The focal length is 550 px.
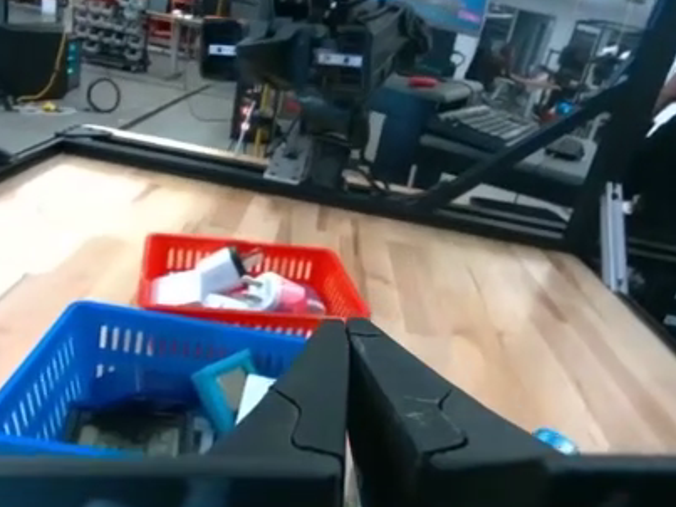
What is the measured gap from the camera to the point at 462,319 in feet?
1.700

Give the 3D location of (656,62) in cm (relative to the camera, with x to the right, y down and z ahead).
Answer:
(37.8, -22.7, 67.0)

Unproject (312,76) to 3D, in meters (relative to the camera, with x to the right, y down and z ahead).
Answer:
(-0.026, -0.176, 0.537)

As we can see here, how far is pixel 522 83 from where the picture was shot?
4.067 metres

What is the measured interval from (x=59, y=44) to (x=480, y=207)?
11.980ft

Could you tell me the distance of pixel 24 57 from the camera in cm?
341.6

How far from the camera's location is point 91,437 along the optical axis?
0.263 metres

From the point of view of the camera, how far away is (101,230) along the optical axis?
52.2cm

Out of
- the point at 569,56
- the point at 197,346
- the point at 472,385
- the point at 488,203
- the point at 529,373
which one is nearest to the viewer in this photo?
the point at 197,346

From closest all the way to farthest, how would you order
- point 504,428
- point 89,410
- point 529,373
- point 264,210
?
1. point 504,428
2. point 89,410
3. point 529,373
4. point 264,210

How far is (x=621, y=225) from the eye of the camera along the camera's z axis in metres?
0.711

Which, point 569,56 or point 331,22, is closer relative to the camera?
point 331,22

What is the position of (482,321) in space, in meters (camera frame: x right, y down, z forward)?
(0.134, 0.064, 0.524)

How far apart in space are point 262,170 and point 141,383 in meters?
0.493

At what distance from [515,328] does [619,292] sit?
22.0cm

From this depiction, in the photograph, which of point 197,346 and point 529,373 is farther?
point 529,373

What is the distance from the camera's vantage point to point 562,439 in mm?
338

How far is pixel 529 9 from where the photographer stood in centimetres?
392.4

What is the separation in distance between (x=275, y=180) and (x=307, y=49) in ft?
0.789

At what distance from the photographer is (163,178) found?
696mm

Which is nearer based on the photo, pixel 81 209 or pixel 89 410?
pixel 89 410

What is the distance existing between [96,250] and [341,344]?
1.473ft

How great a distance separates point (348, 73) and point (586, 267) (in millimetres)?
416
